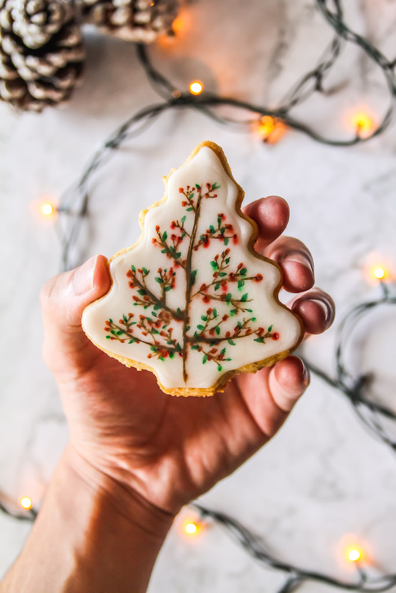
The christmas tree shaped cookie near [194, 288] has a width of 6cm.
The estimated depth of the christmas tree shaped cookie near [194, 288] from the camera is 26cm.
